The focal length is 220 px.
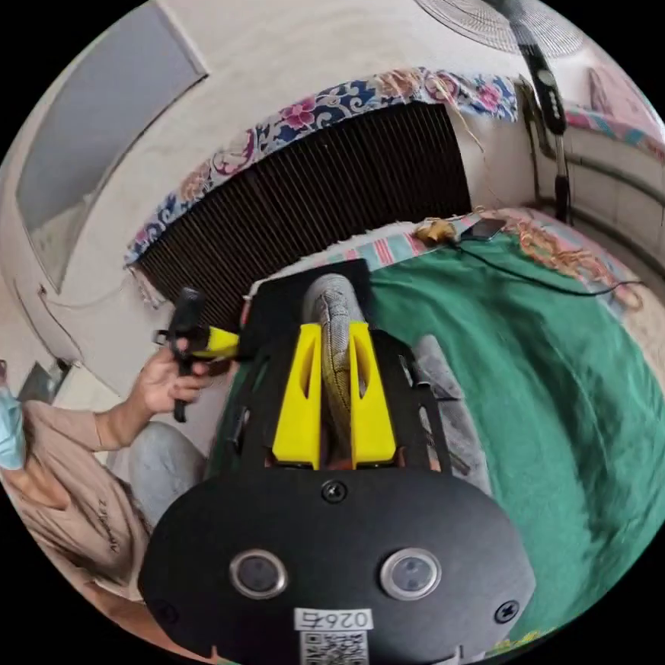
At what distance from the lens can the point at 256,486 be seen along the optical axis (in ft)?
0.153

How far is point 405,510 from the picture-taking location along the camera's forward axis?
4.0 cm

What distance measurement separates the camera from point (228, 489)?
45 millimetres

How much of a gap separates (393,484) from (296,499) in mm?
25

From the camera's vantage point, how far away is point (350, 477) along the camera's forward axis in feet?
0.160

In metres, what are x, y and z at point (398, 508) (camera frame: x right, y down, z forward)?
(0.016, 0.043, 0.041)

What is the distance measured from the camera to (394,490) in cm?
4.4

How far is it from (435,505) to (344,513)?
0.074ft

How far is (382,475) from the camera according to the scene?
0.048 metres

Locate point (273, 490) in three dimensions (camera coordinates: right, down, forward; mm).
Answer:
(-15, 40, 46)

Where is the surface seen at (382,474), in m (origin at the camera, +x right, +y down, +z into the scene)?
(0.013, 0.037, 0.049)

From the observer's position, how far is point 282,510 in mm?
42

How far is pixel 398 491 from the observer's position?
4.4 centimetres

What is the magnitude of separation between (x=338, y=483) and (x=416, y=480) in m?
0.020

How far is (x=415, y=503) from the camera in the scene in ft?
0.134
